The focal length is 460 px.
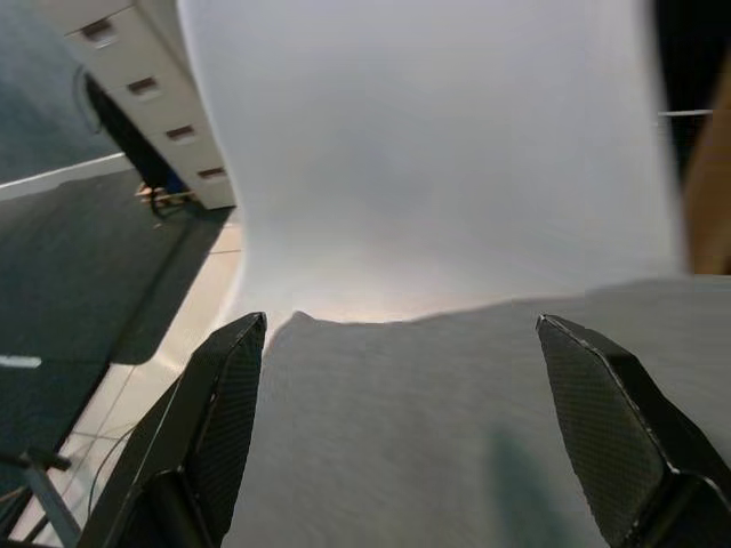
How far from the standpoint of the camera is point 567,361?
9.9 cm

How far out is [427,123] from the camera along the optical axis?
313 mm

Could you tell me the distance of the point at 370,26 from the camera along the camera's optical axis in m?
0.294

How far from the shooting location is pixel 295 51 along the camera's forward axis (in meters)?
0.321

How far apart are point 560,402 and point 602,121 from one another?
0.726ft

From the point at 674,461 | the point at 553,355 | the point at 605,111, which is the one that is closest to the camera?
the point at 674,461

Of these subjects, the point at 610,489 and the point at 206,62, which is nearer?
the point at 610,489

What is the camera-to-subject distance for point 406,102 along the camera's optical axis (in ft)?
1.029

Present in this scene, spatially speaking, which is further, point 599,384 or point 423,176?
point 423,176

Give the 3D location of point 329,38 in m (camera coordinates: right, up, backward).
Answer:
(-0.025, 0.154, -0.307)

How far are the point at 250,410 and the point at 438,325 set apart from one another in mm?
280

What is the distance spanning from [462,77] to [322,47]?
0.099 metres

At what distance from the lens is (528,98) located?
27.2 cm

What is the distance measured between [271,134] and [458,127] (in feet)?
0.508

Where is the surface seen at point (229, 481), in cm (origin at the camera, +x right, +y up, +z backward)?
(-2.4, -3.6, -8.0)

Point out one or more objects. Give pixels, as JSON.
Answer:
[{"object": "pillow", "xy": [457, 400]}]

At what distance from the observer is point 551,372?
0.358 ft

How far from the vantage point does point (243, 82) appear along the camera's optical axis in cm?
34.8
